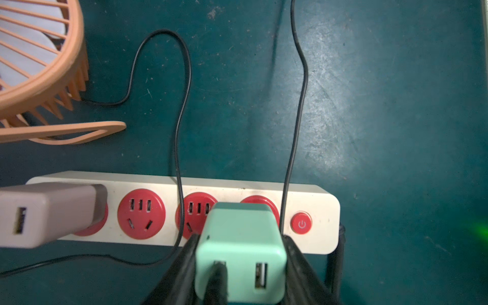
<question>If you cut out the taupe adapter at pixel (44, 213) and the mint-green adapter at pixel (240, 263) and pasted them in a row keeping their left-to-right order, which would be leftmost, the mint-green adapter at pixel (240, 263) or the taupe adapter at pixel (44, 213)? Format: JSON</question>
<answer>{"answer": "the taupe adapter"}</answer>
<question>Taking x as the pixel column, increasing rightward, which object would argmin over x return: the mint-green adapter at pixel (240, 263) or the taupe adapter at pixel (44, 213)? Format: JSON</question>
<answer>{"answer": "the taupe adapter"}</answer>
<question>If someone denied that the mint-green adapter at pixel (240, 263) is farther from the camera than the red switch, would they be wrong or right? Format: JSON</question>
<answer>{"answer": "right"}</answer>
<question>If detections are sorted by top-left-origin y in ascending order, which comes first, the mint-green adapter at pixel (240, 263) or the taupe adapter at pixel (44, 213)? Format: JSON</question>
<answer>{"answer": "the taupe adapter"}</answer>
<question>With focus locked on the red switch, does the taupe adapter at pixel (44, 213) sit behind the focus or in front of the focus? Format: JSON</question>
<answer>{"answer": "in front of the focus"}</answer>
